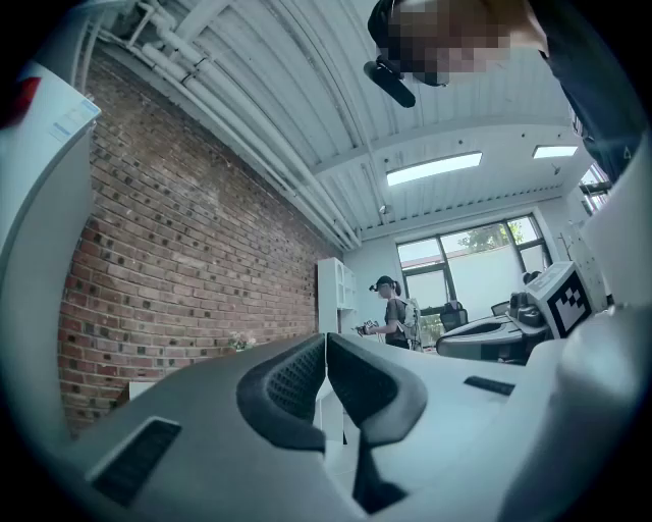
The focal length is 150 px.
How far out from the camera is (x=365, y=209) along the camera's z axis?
2.799 metres

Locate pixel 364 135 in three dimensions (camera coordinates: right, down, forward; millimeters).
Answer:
(399, -1272, 1309)

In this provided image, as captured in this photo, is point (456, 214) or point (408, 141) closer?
point (408, 141)

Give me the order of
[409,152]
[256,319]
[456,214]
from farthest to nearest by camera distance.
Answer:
[456,214] > [409,152] > [256,319]

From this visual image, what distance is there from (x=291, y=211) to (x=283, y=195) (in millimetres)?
240

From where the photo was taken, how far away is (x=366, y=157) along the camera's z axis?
1.591 metres

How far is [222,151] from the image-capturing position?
3.616 ft

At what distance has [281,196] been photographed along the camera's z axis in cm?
184.9

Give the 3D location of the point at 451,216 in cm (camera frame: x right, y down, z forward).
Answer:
(261.2, -87.5, 260.8)

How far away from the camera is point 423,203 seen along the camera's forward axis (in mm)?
2588

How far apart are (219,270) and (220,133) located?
4.241ft

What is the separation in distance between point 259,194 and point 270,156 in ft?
1.325

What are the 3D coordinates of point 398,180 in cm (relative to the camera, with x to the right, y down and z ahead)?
(89.0, -94.5, 165.0)

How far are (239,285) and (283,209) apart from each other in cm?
110.8

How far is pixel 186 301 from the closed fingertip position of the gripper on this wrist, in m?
1.069

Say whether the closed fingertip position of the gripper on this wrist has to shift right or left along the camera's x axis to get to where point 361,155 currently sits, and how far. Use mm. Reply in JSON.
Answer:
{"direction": "right", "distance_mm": 410}

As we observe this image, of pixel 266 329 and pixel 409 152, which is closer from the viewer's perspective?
pixel 266 329

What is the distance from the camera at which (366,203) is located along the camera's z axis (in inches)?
103.71

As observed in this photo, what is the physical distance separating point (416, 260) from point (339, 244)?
5.594 feet

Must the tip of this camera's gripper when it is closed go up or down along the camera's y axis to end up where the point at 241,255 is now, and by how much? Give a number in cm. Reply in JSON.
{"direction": "up", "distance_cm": 8.3}

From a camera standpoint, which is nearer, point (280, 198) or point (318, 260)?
point (280, 198)

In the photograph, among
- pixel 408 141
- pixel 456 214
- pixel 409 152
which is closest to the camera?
pixel 408 141

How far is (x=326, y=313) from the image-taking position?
6.259 feet

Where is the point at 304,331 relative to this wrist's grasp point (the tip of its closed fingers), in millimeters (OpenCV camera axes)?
(-258, 809, 1604)

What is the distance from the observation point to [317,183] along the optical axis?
1704mm

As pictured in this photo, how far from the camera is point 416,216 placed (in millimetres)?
2974

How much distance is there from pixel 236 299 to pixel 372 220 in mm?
2890
